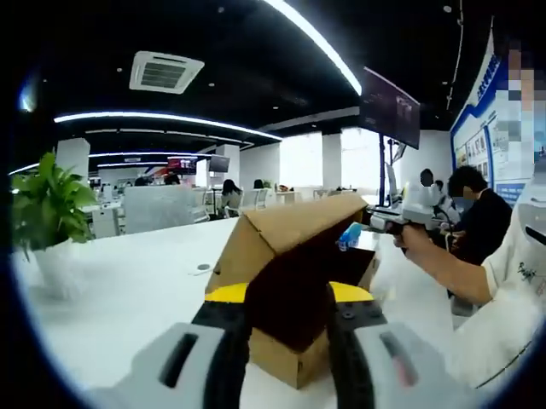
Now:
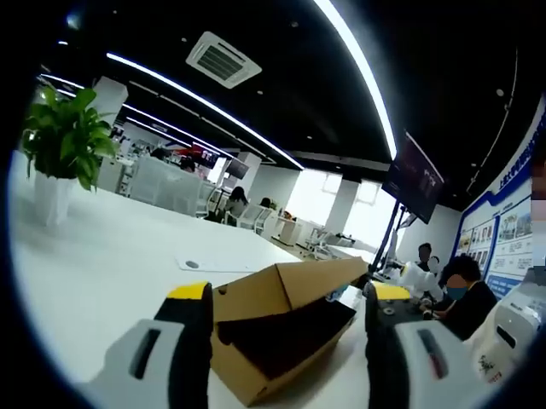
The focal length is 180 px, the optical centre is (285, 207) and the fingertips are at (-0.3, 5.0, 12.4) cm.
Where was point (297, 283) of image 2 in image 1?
[275, 227]
